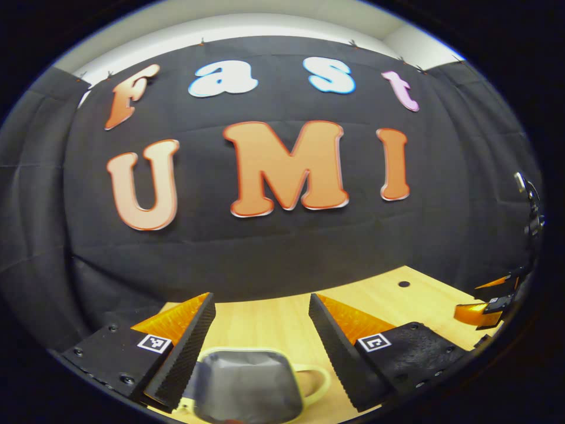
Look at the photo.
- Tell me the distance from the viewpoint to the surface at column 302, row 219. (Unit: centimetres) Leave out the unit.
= 60.8
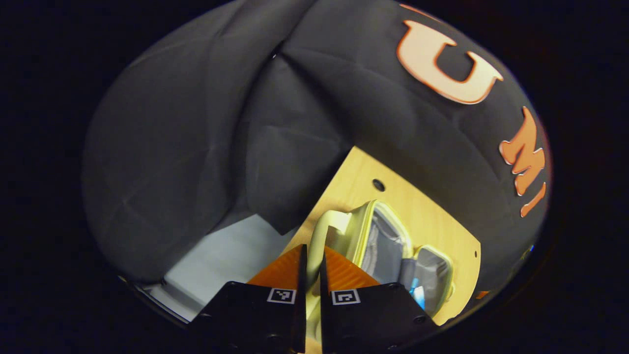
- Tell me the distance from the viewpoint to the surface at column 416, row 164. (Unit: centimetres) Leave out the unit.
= 48.8
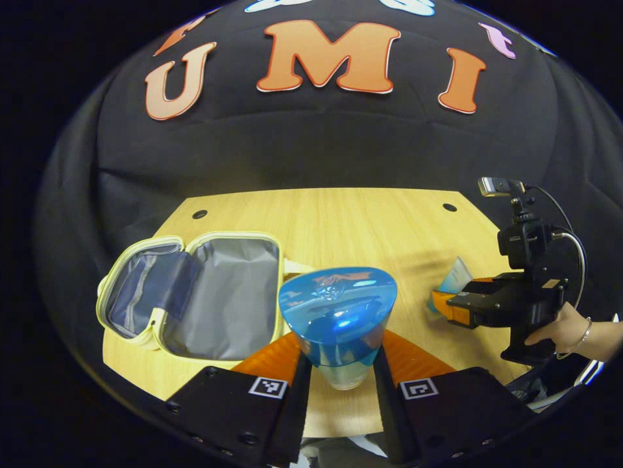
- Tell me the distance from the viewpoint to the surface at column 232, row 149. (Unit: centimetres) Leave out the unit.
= 57.9
